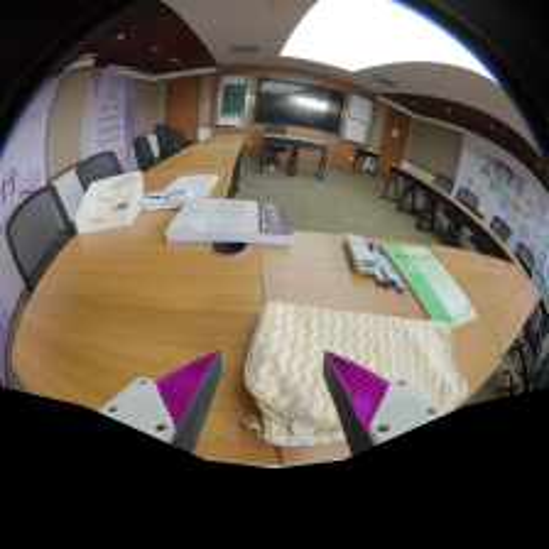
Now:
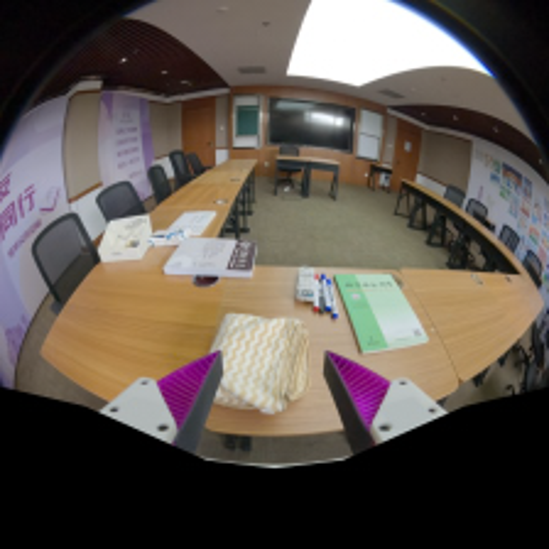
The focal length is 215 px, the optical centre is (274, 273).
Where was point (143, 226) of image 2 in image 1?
[133, 185]
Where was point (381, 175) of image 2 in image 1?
[366, 159]
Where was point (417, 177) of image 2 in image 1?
[403, 164]
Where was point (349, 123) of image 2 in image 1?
[337, 107]
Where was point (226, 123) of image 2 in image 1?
[211, 102]
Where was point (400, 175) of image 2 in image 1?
[388, 160]
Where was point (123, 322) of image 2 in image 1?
[110, 314]
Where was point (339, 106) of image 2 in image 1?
[328, 89]
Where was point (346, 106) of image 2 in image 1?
[336, 90]
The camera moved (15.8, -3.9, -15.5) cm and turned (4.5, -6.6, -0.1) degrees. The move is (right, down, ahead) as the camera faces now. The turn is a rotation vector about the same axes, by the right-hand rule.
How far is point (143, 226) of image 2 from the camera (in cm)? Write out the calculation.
Match in image 1: (133, 185)
Lens distortion: too large to triangulate
Estimated depth ≈ 71.2 cm
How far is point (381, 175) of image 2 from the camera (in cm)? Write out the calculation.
Match in image 1: (366, 159)
Lens distortion: too large to triangulate
Estimated depth ≈ 501.0 cm
